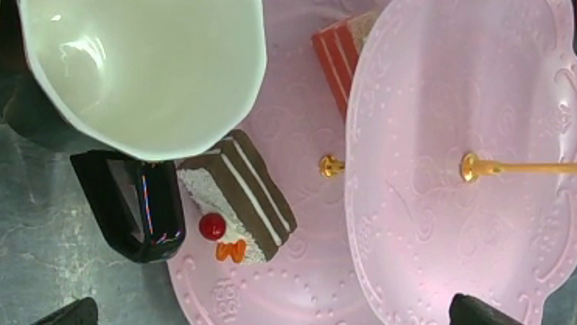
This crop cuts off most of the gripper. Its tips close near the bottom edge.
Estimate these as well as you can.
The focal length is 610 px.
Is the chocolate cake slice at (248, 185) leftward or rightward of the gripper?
left
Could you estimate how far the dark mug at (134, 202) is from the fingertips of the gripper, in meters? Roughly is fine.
0.08 meters
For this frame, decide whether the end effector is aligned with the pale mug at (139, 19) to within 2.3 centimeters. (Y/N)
N
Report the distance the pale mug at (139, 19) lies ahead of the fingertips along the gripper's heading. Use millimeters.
142 millimeters
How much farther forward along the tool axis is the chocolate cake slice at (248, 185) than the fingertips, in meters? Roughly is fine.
0.14 meters
